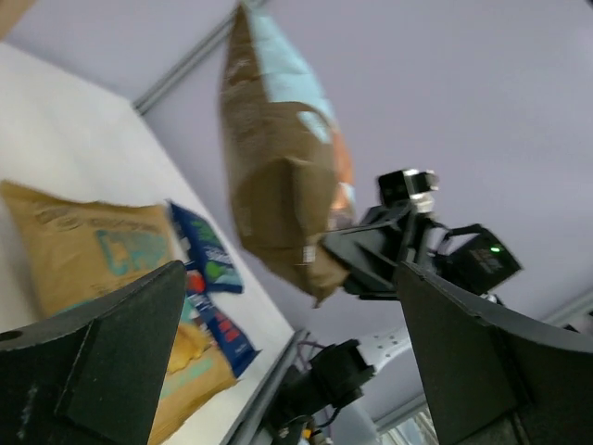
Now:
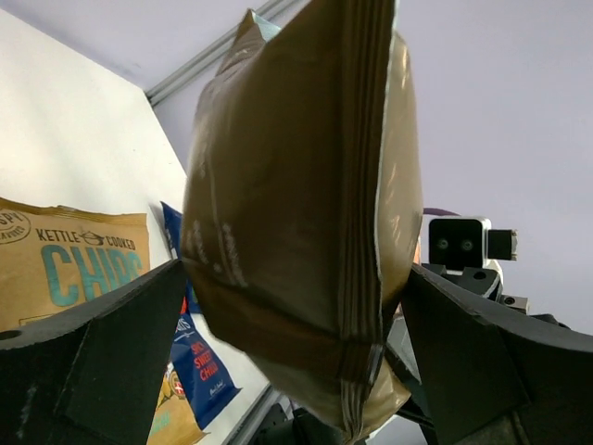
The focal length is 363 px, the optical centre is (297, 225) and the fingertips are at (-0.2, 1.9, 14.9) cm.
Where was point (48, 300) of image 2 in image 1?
[108, 271]
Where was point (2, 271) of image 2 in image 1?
[69, 251]
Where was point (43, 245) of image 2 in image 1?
[93, 230]
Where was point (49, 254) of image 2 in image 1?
[100, 237]
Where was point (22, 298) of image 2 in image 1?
[88, 270]
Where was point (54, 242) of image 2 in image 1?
[100, 228]
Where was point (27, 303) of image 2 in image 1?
[93, 274]
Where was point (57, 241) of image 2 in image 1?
[103, 227]
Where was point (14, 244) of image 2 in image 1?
[72, 230]
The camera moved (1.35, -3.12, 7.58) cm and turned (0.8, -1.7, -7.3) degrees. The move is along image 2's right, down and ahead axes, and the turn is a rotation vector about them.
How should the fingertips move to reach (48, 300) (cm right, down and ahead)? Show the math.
In image 1: (108, 271)
Lens distortion: small
With the camera's turn undone = (108, 271) rotated by (-0.8, 1.7, 7.3) degrees = (117, 252)
Disparity in x = 117 − 48 = 69 px
Pixels from centre = 117 − 297 = -180 px
Depth = (focal length × move right − pixels from centre × move ahead) ÷ disparity = (363 × 1.35 − (-180) × 7.58) ÷ 69 = (490.05 − (-1364.4)) ÷ 69 = 1854.45 ÷ 69 = 26.9 cm
Right of the camera ≈ -18.8 cm
Down from the camera ≈ 5.6 cm
Offset = (right, down, depth) − fingertips = (-18.8, 5.6, 26.9) − (-0.2, 1.9, 14.9) = (-18.6, 3.7, 12.0) cm
Between the fingers? no
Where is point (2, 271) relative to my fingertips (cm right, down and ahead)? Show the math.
In image 1: (69, 251)
Lens distortion: small
With the camera's turn undone = (69, 251) rotated by (-0.8, 1.7, 7.3) degrees = (82, 228)
Disparity in x = 82 − 2 = 80 px
Pixels from centre = 82 − 297 = -215 px
Depth = (focal length × move right − pixels from centre × move ahead) ÷ disparity = (363 × 1.35 − (-215) × 7.58) ÷ 80 = (490.05 − (-1629.7)) ÷ 80 = 2119.75 ÷ 80 = 26.5 cm
Right of the camera ≈ -21.9 cm
Down from the camera ≈ 3.4 cm
Offset = (right, down, depth) − fingertips = (-21.9, 3.4, 26.5) − (-0.2, 1.9, 14.9) = (-21.7, 1.5, 11.6) cm
Between the fingers? no
